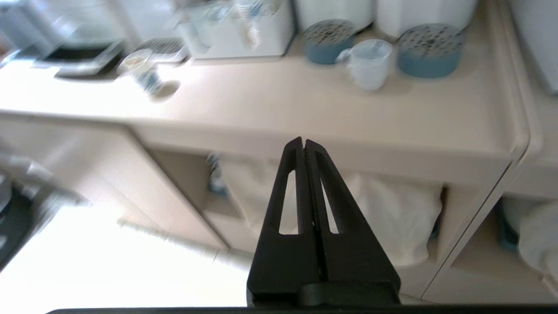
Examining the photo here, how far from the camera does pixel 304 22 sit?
737mm

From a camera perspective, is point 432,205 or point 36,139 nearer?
point 432,205

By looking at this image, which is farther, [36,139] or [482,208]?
[36,139]

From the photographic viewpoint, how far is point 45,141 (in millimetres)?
992

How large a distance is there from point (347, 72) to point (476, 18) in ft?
1.07

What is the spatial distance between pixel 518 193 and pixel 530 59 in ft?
0.84

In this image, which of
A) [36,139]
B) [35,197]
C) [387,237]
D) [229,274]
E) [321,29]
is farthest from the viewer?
[35,197]

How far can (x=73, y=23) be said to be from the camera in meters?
0.87

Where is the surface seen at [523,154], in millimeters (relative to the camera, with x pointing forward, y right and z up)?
(411, 355, 6)

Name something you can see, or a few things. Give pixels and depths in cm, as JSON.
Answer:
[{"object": "cup", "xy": [369, 61], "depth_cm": 52.2}]

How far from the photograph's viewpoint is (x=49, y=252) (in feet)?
5.46

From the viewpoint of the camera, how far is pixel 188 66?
0.79m

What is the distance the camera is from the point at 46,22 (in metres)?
0.91

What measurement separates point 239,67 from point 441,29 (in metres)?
0.46

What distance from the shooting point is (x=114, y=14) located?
826 millimetres

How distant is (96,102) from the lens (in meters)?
0.78

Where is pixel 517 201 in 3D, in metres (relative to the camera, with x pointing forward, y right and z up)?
(0.733, 0.618, -0.111)

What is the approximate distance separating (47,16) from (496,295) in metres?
1.61
